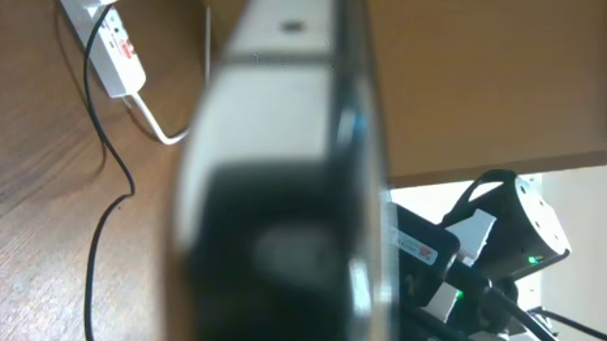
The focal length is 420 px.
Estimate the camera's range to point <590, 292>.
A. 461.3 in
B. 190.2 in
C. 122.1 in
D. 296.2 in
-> C
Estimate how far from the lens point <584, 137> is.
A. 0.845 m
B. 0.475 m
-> A
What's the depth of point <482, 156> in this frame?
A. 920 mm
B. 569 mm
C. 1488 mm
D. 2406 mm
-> A
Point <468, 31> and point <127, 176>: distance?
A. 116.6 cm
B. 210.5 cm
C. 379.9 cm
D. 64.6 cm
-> D
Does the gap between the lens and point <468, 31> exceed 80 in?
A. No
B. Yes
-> A
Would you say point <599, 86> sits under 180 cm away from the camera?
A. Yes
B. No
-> A
